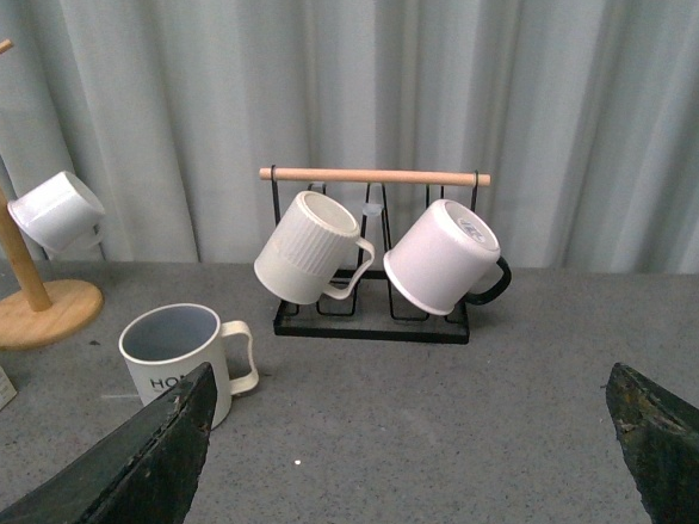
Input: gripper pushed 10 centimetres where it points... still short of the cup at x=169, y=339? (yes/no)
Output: yes
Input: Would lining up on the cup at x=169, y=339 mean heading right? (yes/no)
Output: no
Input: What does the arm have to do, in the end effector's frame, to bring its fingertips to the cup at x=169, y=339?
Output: left by 19.0 centimetres, then down by 21.0 centimetres, then forward by 27.3 centimetres
